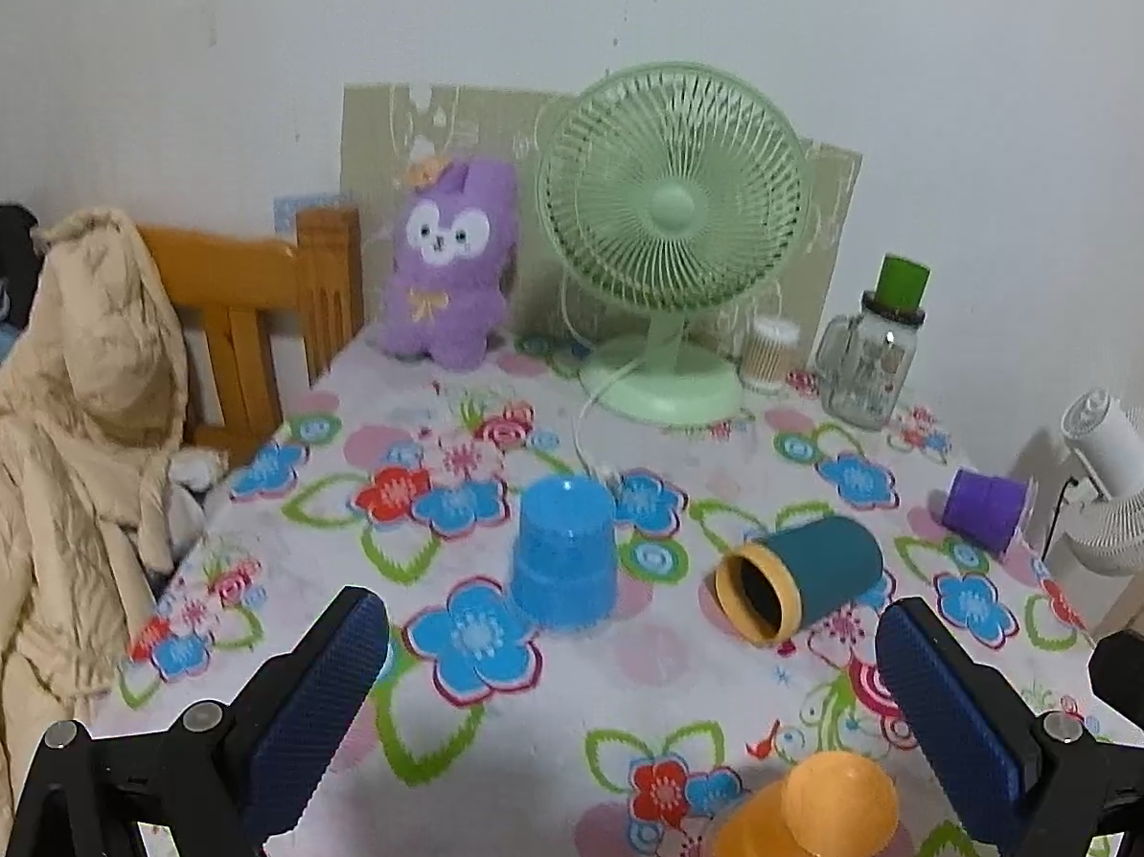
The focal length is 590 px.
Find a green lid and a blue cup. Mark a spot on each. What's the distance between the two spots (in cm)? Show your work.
Green lid: pixel (900, 288), depth ≈ 55.5 cm
Blue cup: pixel (564, 586), depth ≈ 32.1 cm
Difference in the image plane ≈ 39.3 cm
Depth difference = 55.5 - 32.1 = 23.4 cm
Straight-line distance = sqrt(difference in the image plane^2 + depth difference^2) = sqrt(39.3^2 + 23.4^2) = 45.7 cm
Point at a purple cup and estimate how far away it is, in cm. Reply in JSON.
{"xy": [985, 508], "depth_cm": 44.5}
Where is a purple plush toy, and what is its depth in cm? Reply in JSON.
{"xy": [458, 228], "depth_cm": 56.1}
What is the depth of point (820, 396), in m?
0.665
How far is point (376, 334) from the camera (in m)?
0.640
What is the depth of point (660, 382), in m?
0.596
